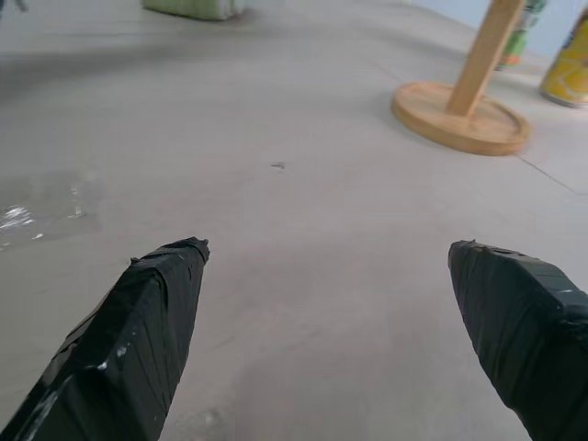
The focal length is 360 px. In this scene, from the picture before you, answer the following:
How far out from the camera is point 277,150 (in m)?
0.255

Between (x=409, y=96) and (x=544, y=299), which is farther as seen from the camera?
(x=409, y=96)

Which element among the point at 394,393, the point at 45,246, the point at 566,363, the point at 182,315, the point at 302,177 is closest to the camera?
the point at 566,363

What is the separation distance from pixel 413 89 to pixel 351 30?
25.2 centimetres

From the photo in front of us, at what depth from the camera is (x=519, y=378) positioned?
70mm

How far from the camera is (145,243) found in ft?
0.576

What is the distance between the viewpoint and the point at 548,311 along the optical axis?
0.207 feet

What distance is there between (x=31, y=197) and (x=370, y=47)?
45.3 centimetres

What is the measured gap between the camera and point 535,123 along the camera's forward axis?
363 millimetres

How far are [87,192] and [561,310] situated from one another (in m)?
0.211

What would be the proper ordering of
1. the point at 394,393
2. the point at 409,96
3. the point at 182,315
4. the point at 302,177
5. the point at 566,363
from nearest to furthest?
the point at 566,363 < the point at 182,315 < the point at 394,393 < the point at 302,177 < the point at 409,96

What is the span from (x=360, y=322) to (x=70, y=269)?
0.421 ft

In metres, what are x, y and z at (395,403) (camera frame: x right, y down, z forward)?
(0.038, 0.065, 0.128)

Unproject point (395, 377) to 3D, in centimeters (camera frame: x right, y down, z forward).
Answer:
(4.0, 5.8, 13.4)

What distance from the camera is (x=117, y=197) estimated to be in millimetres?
198

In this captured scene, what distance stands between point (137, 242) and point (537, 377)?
0.535 ft

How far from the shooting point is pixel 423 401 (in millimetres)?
128

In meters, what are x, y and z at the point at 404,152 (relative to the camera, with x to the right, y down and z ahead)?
(0.089, -0.052, 0.279)

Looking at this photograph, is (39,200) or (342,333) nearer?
(342,333)

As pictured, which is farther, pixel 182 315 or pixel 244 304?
pixel 244 304

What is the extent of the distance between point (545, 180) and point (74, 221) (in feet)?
1.050

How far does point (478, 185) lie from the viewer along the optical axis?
258 mm

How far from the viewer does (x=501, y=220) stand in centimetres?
22.8
